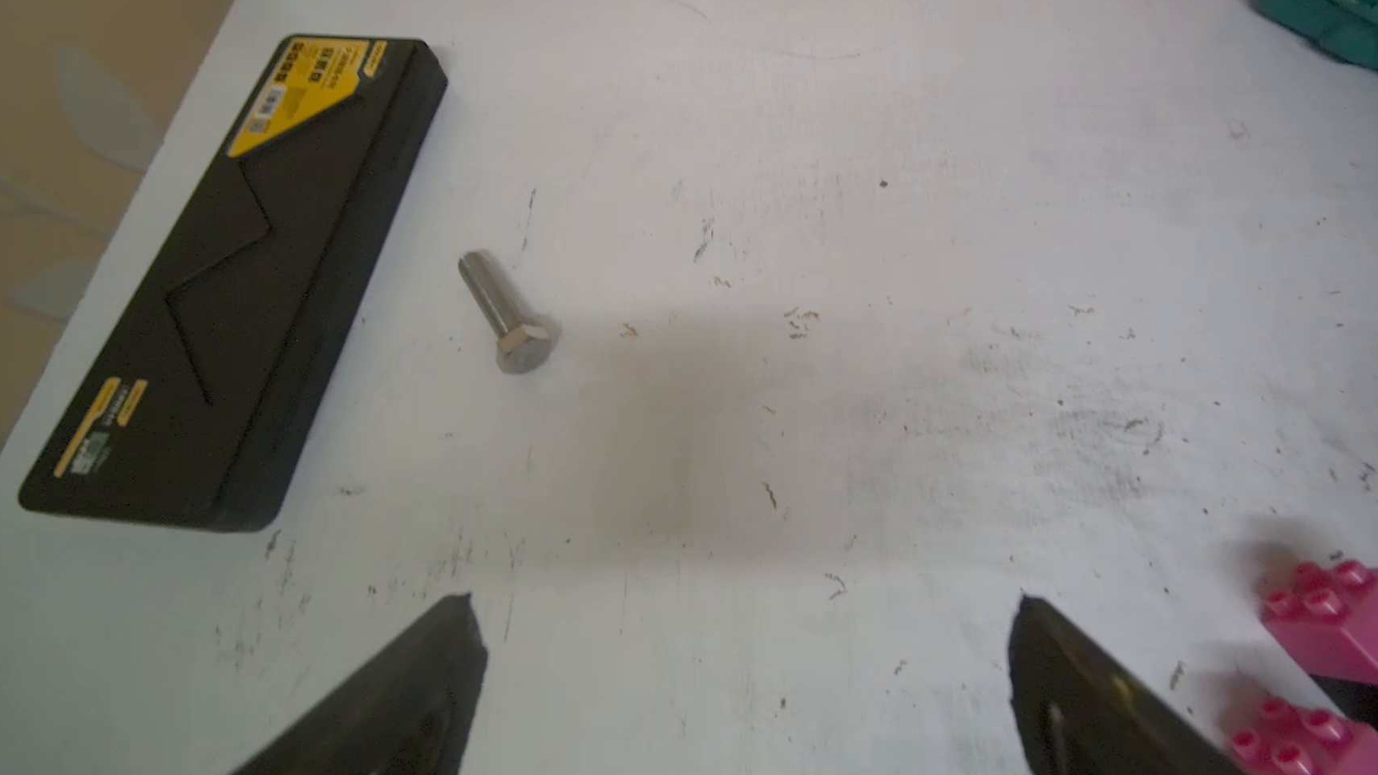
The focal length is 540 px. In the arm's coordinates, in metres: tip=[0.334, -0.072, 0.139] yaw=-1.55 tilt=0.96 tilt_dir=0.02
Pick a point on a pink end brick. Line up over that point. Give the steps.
Pink end brick: at (1351, 621)
Where the gripper would land: (742, 628)
Offset right in the picture ≈ 0.206 m
Offset up in the picture ≈ 0.002 m
Picture right, in the arm's axes = (cos(yaw), sin(yaw)) = (cos(-1.55), sin(-1.55)) = (0.021, -1.000)
Picture up, in the arm's axes = (-sin(yaw), cos(yaw)) = (1.000, 0.021)
Move = offset right × picture right + offset up × picture up = 0.206 × (0.021, -1.000) + 0.002 × (1.000, 0.021) = (0.006, -0.206) m
Target = tip + move = (0.334, -0.072) + (0.006, -0.206) = (0.340, -0.278) m
Distance to move = √(0.006² + (-0.206)²) = 0.206 m
Already lined up (within 0.02 m)? 0.206 ≥ 0.02, so no
